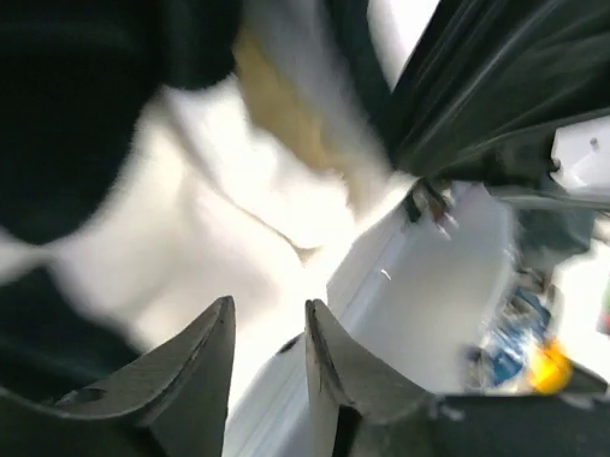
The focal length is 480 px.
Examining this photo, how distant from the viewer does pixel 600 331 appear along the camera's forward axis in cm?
258.6

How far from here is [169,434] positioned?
6.6cm

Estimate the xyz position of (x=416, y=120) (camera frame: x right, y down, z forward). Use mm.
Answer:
(28, -27, 123)

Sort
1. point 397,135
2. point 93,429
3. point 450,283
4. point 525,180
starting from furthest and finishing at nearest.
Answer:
1. point 450,283
2. point 525,180
3. point 397,135
4. point 93,429

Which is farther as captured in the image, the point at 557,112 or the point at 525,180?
the point at 525,180

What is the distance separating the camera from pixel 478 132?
0.450 feet

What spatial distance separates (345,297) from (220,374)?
14.11 inches

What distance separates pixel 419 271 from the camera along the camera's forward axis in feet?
2.017

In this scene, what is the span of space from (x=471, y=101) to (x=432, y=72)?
0.015 meters

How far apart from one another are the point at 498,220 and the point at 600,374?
2052mm

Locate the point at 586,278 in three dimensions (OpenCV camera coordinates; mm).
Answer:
(1641, 293, 2772)

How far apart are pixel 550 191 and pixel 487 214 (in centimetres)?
36.6

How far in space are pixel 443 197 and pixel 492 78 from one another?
0.530m

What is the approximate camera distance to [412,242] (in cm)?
57.9

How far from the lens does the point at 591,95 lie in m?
0.139

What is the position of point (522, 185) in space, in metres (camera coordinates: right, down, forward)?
(0.235, -0.046, 0.520)

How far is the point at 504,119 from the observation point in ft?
0.455

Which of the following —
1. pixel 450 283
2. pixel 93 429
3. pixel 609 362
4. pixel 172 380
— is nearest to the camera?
pixel 93 429

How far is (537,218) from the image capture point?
1.088 metres

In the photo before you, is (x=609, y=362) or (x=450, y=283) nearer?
(x=450, y=283)

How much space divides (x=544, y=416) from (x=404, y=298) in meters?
0.572

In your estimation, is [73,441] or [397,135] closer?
[73,441]

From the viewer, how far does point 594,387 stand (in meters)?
2.315
